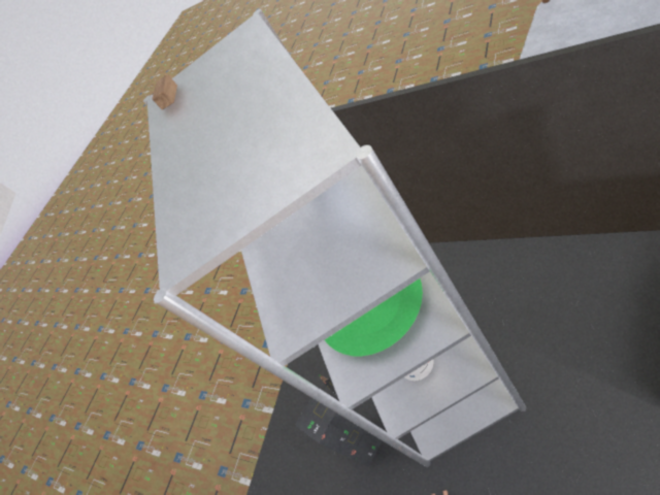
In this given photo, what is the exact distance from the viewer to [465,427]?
82.7 cm

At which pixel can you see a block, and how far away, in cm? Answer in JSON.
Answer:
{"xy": [164, 92], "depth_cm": 58.3}

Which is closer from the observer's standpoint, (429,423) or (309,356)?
(429,423)

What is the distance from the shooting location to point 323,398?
55.0 centimetres

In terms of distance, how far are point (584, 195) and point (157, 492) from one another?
1950mm

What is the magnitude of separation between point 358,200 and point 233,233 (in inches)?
9.12

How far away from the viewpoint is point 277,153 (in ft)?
1.320

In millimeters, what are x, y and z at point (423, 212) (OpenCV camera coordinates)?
(331, -123, 1594)

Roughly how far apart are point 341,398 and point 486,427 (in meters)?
0.357

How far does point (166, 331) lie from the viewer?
2.415 metres

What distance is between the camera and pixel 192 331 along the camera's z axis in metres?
2.313

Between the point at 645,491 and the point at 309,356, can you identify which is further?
the point at 309,356

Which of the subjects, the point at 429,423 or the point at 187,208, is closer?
the point at 187,208

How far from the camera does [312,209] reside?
59.7cm

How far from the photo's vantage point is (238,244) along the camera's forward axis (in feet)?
1.190

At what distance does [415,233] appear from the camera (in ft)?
1.348

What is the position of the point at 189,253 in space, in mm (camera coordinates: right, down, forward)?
(-120, 5, 384)

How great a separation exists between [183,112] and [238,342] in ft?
1.003
